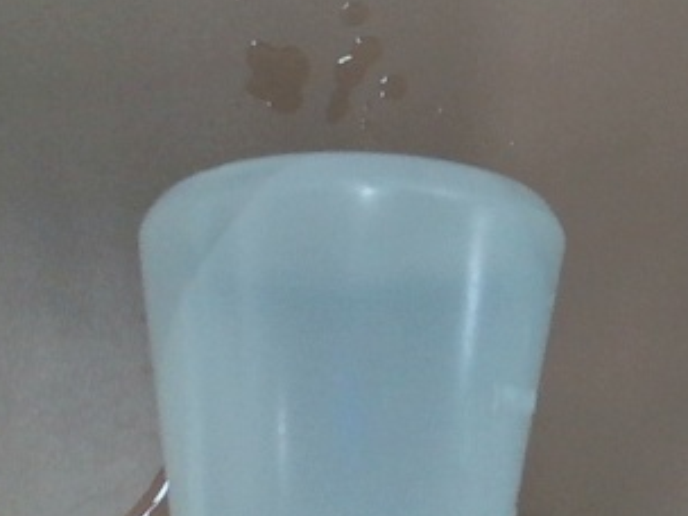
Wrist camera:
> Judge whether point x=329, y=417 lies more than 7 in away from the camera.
no
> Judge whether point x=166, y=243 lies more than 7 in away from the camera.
no
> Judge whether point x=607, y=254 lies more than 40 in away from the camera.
no
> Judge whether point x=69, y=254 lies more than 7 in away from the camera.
yes
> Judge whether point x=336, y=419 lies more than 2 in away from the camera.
yes
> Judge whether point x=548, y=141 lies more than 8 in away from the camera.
yes
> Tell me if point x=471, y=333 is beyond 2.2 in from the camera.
yes
